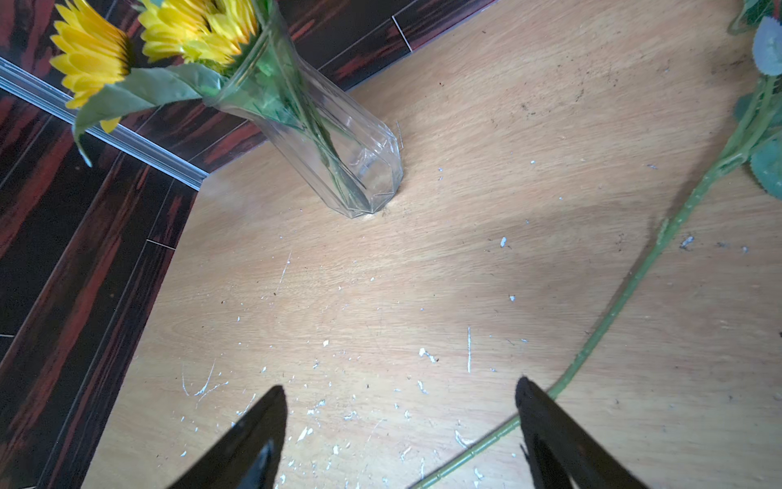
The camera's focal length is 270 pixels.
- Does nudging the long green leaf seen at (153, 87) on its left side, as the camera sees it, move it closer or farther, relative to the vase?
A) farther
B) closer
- B
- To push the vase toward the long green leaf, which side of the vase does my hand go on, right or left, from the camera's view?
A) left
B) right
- B
